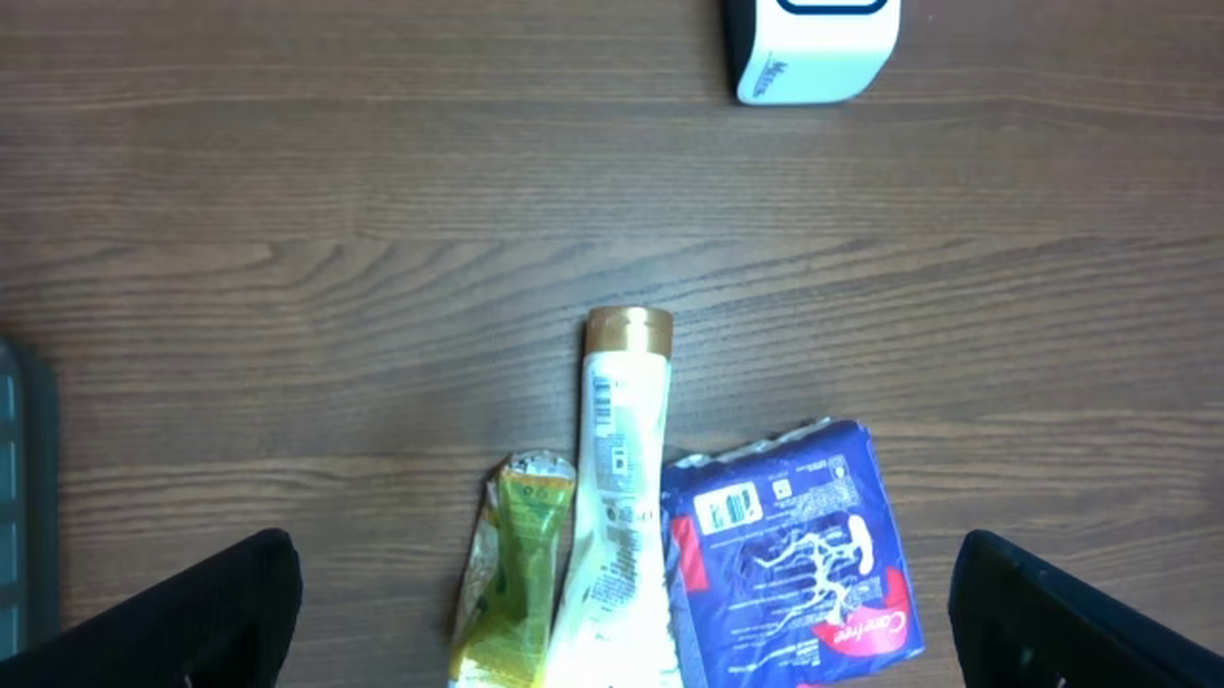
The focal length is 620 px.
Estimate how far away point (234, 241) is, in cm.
35.6
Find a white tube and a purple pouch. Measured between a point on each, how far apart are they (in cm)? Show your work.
White tube: pixel (614, 648), depth ≈ 31.6 cm
Purple pouch: pixel (788, 574), depth ≈ 31.1 cm
Gap in the image plane ≈ 9.6 cm
Depth gap = 31.6 - 31.1 = 0.5 cm
Total distance = sqrt(gap in the image plane^2 + depth gap^2) = sqrt(9.6^2 + 0.5^2) = 9.6 cm
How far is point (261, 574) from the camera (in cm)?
8.1
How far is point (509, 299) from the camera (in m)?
0.372
